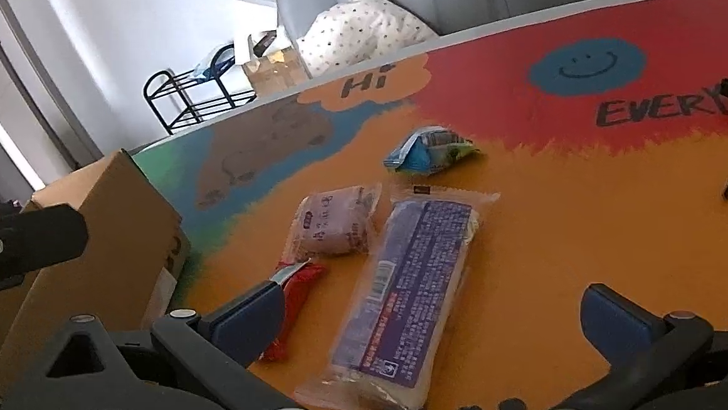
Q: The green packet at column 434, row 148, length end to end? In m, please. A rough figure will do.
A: Around 0.05 m long.
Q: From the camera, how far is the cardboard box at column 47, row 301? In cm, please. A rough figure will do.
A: 19 cm from the camera.
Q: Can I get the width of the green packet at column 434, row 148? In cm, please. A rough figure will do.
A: The green packet at column 434, row 148: about 3 cm.
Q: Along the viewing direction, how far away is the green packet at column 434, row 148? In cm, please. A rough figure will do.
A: Approximately 29 cm.
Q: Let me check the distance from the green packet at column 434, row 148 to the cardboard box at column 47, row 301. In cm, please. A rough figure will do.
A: I'd say 25 cm.
